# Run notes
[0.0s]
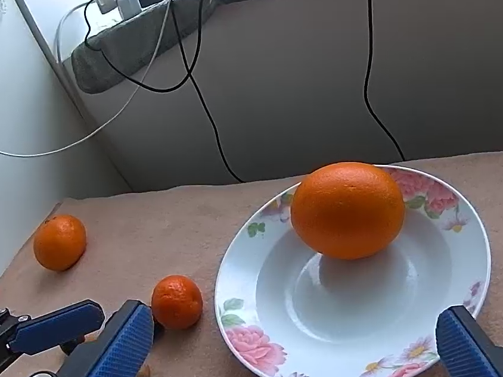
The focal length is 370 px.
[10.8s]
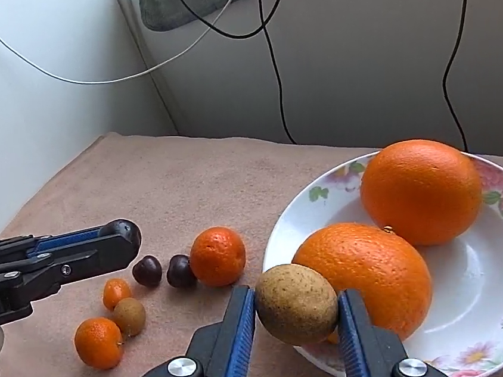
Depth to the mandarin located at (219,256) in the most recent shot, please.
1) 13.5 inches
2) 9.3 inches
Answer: 2)
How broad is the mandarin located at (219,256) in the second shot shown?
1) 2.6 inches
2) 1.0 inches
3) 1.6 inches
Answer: 3)
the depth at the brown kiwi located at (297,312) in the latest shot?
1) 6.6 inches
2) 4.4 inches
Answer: 2)
